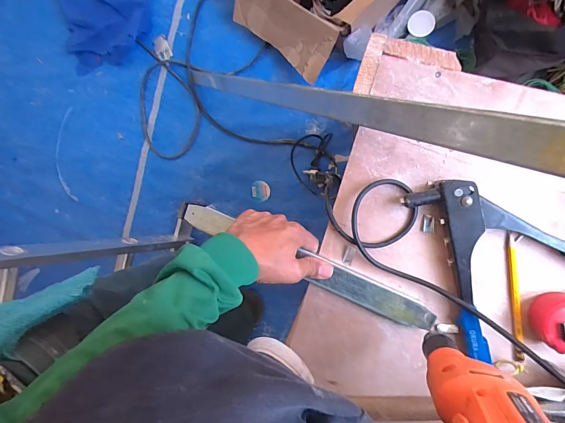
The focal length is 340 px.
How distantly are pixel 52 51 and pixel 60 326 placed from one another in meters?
1.066

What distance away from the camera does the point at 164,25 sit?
1.059m

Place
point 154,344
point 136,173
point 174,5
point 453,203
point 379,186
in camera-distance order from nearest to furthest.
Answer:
point 154,344 → point 453,203 → point 379,186 → point 174,5 → point 136,173

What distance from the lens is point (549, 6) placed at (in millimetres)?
707

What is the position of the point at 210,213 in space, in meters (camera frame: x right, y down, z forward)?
(-0.102, 0.003, 0.478)

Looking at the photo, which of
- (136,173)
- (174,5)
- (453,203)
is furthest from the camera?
(136,173)

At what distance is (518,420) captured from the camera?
23.3 cm

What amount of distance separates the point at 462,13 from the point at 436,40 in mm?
82

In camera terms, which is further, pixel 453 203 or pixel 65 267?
pixel 65 267

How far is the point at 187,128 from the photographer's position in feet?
3.601

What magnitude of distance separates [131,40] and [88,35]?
155 mm

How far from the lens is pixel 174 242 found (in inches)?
41.68

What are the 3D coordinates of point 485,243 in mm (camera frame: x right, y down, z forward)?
(253, 40, 418)

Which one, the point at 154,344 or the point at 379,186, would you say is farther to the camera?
the point at 379,186

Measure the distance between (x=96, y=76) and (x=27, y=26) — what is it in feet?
0.898

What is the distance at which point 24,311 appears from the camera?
0.387 metres

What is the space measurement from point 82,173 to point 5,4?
0.607 metres

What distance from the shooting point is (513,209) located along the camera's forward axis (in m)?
0.403

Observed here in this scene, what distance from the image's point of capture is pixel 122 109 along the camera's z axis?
44.44 inches

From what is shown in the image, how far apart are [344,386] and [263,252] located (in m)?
0.249

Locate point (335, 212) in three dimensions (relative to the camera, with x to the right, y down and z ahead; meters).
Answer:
(0.071, 0.001, 0.449)

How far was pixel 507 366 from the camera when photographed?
0.420 m

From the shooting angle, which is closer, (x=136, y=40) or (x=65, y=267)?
(x=65, y=267)
